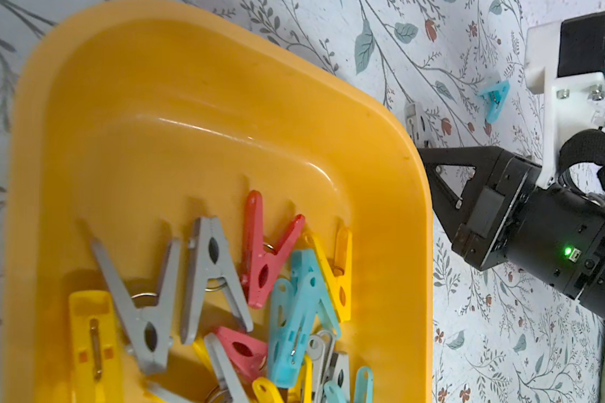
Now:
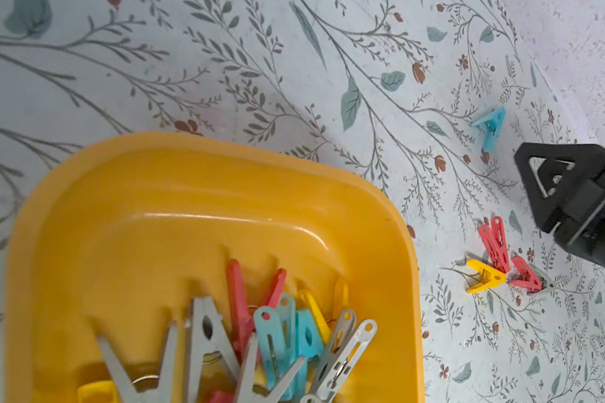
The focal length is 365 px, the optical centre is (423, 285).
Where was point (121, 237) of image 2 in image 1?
[124, 138]
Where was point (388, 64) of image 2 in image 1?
[402, 15]
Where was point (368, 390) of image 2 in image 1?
[370, 339]
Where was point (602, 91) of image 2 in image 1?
hidden
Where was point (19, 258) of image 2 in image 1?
[27, 111]
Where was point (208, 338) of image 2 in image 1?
[214, 262]
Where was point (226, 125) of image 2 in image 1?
hidden
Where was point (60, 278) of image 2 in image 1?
[58, 164]
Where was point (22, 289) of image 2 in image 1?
[27, 148]
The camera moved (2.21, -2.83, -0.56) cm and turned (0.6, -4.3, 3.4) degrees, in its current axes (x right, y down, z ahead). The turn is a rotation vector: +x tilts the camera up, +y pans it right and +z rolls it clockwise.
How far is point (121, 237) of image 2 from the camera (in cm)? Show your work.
In image 1: (124, 138)
Lens distortion: small, but non-square pixels can throw off triangulation
Depth ≈ 16.8 cm
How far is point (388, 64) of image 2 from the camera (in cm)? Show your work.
In image 1: (402, 15)
Lens distortion: small, but non-square pixels can throw off triangulation
Depth ≈ 29.8 cm
